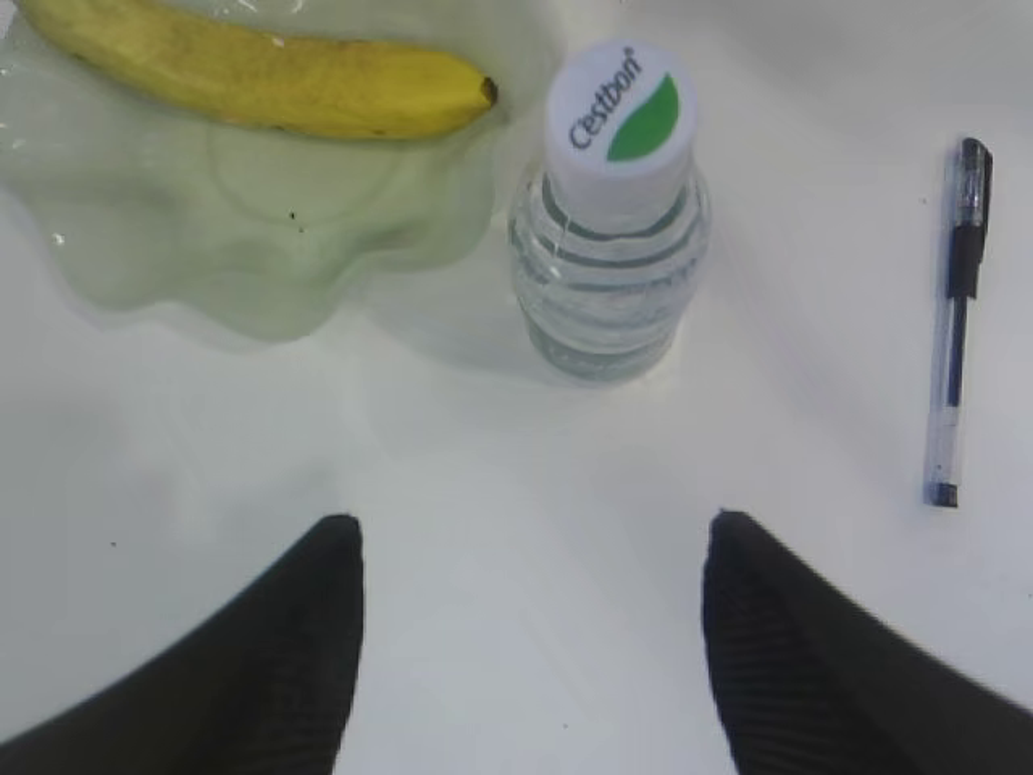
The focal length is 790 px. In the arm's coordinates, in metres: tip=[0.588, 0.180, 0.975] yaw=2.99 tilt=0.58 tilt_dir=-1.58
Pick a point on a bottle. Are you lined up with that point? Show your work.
Bottle: pixel (620, 121)
Where the gripper would land: (570, 542)
Error right in the image ~ 0.015 m
Error up in the image ~ 0.087 m
Image right, in the arm's axes = (cos(yaw), sin(yaw)) = (cos(2.99), sin(2.99)) = (-0.989, 0.151)
Image up, in the arm's axes = (-sin(yaw), cos(yaw)) = (-0.151, -0.989)
Move = error right * image right + error up * image up = 0.015 * (-0.989, 0.151) + 0.087 * (-0.151, -0.989) = (-0.028, -0.084) m
Target = tip + move = (0.588, 0.180) + (-0.028, -0.084) = (0.560, 0.096) m
Length of the move = sqrt((-0.028)**2 + (-0.084)**2) = 0.089 m
Lined up (within 0.02 m)? 0.089 >= 0.02, so no
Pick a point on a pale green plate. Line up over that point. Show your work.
Pale green plate: pixel (242, 242)
Where the gripper would land: (570, 542)
Error right in the image ~ -0.143 m
Error up in the image ~ 0.126 m
Image right, in the arm's axes = (cos(yaw), sin(yaw)) = (cos(2.99), sin(2.99)) = (-0.989, 0.151)
Image up, in the arm's axes = (-sin(yaw), cos(yaw)) = (-0.151, -0.989)
Move = error right * image right + error up * image up = -0.143 * (-0.989, 0.151) + 0.126 * (-0.151, -0.989) = (0.122, -0.146) m
Target = tip + move = (0.588, 0.180) + (0.122, -0.146) = (0.710, 0.034) m
Length of the move = sqrt(0.122**2 + (-0.146)**2) = 0.190 m
Lined up already (within 0.02 m)? 0.190 >= 0.02, so no
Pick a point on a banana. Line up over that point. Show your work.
Banana: pixel (259, 71)
Where the gripper would land: (570, 542)
Error right in the image ~ -0.129 m
Error up in the image ~ 0.192 m
Image right, in the arm's axes = (cos(yaw), sin(yaw)) = (cos(2.99), sin(2.99)) = (-0.989, 0.151)
Image up, in the arm's axes = (-sin(yaw), cos(yaw)) = (-0.151, -0.989)
Move = error right * image right + error up * image up = -0.129 * (-0.989, 0.151) + 0.192 * (-0.151, -0.989) = (0.099, -0.209) m
Target = tip + move = (0.588, 0.180) + (0.099, -0.209) = (0.687, -0.029) m
Length of the move = sqrt(0.099**2 + (-0.209)**2) = 0.231 m
Lined up already (within 0.02 m)? 0.231 >= 0.02, so no
